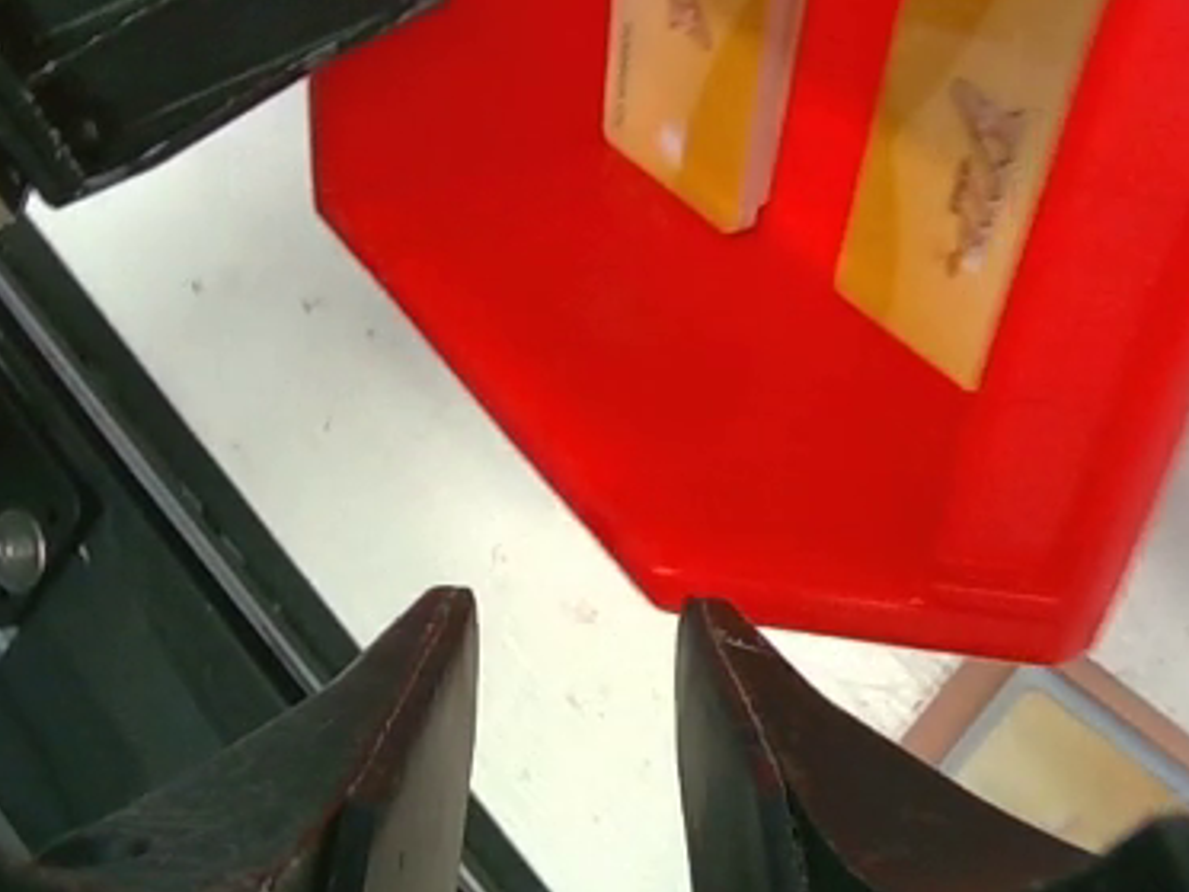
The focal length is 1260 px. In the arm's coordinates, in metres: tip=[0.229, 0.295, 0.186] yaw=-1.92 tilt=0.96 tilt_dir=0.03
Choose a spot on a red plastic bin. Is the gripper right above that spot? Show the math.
Red plastic bin: pixel (743, 436)
Going straight down, the gripper lands at: (924, 540)
Error right in the picture ≈ -0.003 m
Error up in the picture ≈ 0.023 m
Picture right, in the arm's axes = (cos(yaw), sin(yaw)) = (cos(-1.92), sin(-1.92)) = (-0.342, -0.940)
Picture up, in the arm's axes = (-sin(yaw), cos(yaw)) = (0.940, -0.342)
Move = error right × picture right + error up × picture up = -0.003 × (-0.342, -0.940) + 0.023 × (0.940, -0.342) = (0.023, -0.005) m
Goal = tip + move = (0.229, 0.295) + (0.023, -0.005) = (0.252, 0.290) m
Length of the move = √(0.023² + (-0.005)²) = 0.024 m
Lined up (within 0.02 m)? 0.024 ≥ 0.02, so no
